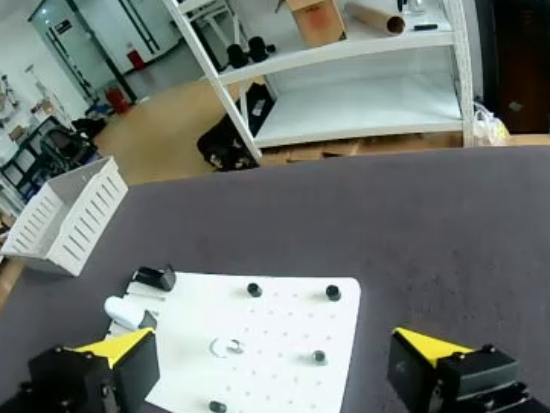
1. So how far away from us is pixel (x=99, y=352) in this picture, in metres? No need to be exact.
~0.08 m
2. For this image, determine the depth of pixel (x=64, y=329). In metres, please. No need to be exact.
~0.40 m
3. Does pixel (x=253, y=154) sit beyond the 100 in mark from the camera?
No
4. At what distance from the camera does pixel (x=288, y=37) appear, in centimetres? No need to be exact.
~155 cm
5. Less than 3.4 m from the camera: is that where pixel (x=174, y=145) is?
Yes
